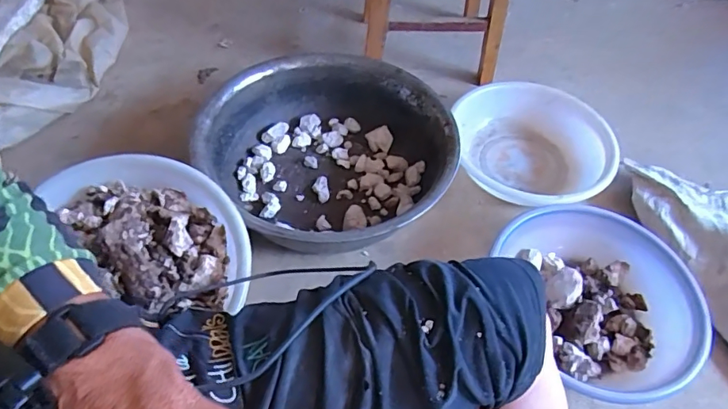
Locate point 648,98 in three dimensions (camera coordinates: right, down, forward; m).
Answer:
(0.643, -0.239, 1.126)

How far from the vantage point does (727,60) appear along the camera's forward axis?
1196 mm

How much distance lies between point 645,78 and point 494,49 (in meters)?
0.403

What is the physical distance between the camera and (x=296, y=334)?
35.1 centimetres

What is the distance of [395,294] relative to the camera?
1.232ft

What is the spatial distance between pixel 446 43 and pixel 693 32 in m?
0.638

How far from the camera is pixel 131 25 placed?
123.4 centimetres

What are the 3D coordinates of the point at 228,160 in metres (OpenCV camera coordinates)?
(-0.255, -0.083, 0.937)

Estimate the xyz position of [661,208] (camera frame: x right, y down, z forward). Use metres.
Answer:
(0.520, 0.008, 0.870)

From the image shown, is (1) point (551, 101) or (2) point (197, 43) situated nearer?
(1) point (551, 101)

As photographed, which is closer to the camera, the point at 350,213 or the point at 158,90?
the point at 350,213

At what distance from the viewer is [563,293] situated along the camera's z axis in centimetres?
77.3

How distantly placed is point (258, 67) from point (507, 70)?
606mm

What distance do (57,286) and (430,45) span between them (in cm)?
111.2

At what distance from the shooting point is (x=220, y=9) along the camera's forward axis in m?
1.323

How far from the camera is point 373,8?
1.031m

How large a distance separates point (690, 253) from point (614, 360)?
24.2cm

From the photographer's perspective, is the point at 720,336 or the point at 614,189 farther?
the point at 614,189

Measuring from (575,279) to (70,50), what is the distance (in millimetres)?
1105

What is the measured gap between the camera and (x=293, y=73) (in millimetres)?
991

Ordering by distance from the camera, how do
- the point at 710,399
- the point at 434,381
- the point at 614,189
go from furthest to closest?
the point at 614,189 > the point at 710,399 > the point at 434,381

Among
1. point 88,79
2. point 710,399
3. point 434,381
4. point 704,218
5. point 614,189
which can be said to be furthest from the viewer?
point 88,79

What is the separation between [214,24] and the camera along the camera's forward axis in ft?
4.117
